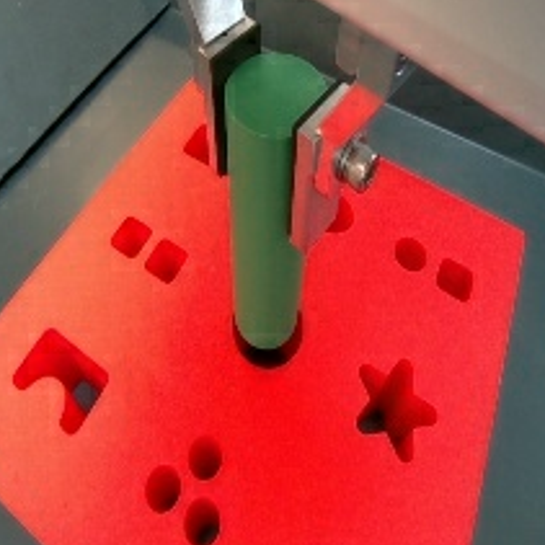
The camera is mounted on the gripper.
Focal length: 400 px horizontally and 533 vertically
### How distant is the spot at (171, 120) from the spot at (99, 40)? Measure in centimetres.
Around 14.7 cm.

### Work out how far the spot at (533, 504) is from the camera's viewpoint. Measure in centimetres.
Around 22.2 cm.

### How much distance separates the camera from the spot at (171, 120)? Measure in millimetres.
Around 263 mm.

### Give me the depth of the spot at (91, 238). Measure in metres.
Around 0.218 m.

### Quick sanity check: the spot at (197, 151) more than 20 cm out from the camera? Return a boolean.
True

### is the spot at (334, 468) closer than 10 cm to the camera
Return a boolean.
False

